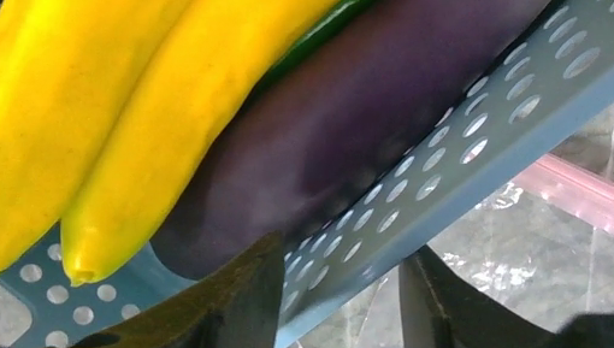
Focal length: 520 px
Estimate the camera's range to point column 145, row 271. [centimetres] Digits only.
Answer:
26.8
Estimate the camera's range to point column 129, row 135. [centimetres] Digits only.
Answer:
15.3
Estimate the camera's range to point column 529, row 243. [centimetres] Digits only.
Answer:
19.9
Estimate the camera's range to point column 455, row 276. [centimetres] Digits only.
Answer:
10.3
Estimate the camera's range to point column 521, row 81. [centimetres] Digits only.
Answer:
12.6
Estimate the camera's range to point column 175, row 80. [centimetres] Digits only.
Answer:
15.0
